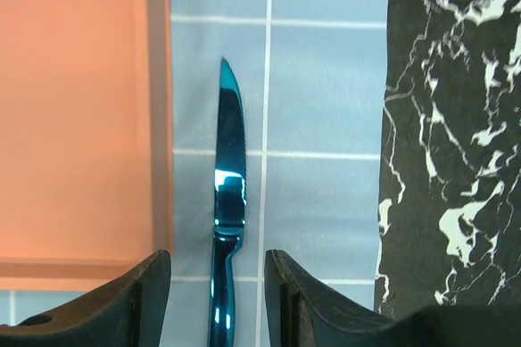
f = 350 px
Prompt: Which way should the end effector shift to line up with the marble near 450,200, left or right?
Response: right

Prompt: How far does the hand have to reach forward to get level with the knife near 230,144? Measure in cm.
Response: 9.2

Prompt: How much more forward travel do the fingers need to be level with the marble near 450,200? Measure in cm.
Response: 6.6

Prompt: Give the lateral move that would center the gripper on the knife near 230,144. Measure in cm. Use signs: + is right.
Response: 0.6

